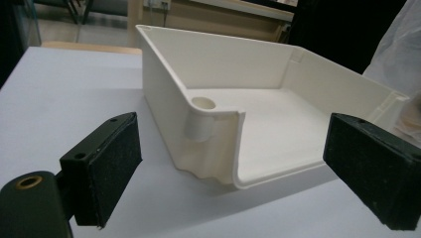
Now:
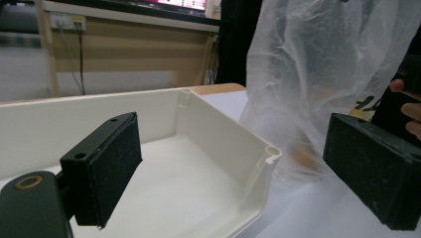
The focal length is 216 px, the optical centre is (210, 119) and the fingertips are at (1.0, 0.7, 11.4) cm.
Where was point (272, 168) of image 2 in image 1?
[403, 105]
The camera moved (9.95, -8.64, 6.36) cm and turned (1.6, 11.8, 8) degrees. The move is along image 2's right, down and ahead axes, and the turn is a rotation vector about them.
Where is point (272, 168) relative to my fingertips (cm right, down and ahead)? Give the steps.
In image 1: (403, 105)
Lens distortion: small
Corrected for the turn = (403, 105) rotated by (-1.6, -11.8, -8) degrees = (332, 92)
Parallax in y = 92 - 168 = -76 px
Pixels from centre = 92 - 119 = -27 px
Depth = (focal length * move down - pixels from centre * move ahead) / parallax = (216 * (-8.64) - (-27) * 6.36) / (-76) = (-1866.24 - (-171.72)) / (-76) = -1694.52 / (-76) = 22.3 cm
Right of the camera = (x - centre x) * depth / focal length = (272 - 210) * 22.3 / 216 = 6.4 cm
Down from the camera = (y - centre y) * depth / focal length = (168 - 119) * 22.3 / 216 = 5.1 cm
From the fingertips = (right, down, depth) - fingertips = (6.4, 5.1, 22.3) - (1.0, 0.7, 11.4) = (5.4, 4.4, 10.9) cm
Between the fingers? no
